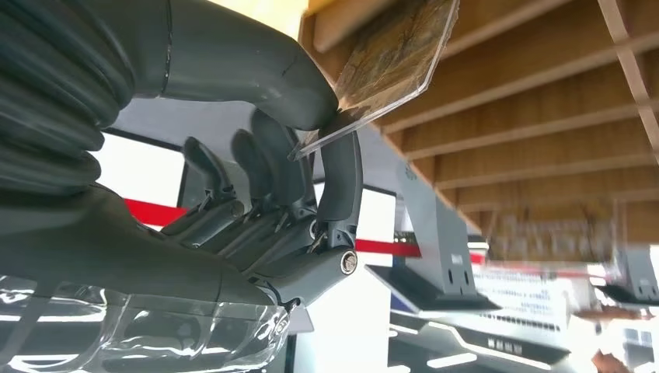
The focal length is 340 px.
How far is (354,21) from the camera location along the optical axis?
0.134m

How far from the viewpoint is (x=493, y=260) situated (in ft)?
0.562

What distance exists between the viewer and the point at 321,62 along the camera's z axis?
5.90 inches

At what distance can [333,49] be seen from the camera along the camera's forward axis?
0.148 metres

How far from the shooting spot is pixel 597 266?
0.446 ft
